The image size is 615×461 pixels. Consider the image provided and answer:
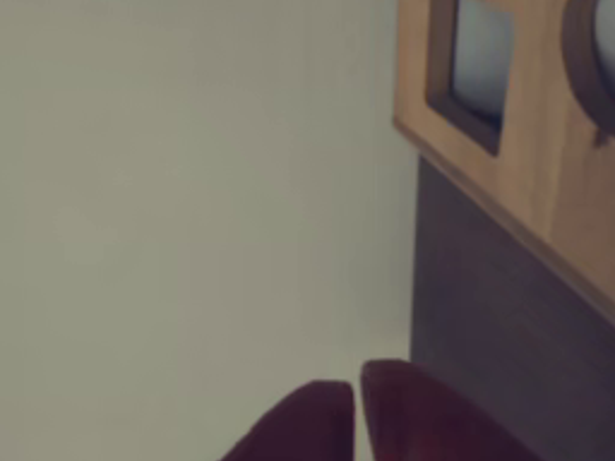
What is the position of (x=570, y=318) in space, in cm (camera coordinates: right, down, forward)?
(7.7, 2.6, 62.3)

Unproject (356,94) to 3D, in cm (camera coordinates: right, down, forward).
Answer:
(1.5, -4.3, 65.2)

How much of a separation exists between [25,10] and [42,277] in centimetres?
9.8

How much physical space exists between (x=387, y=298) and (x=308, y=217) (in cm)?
4.7

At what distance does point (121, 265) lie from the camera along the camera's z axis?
66.9cm

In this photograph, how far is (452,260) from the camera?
0.669 m

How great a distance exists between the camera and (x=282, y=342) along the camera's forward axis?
703 millimetres

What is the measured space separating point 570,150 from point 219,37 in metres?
0.129

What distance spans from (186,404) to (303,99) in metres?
0.124

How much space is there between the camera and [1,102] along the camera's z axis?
62.6 centimetres

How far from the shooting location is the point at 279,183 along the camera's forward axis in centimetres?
66.4

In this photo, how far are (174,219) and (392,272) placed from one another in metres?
0.080

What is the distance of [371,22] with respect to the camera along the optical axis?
2.092 ft

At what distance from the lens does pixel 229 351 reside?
0.699 meters

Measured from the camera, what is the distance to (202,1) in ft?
2.039

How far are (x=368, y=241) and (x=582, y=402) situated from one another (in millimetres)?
94

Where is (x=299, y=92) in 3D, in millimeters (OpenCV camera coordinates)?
(-3, -43, 647)

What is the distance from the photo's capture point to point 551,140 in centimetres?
55.7
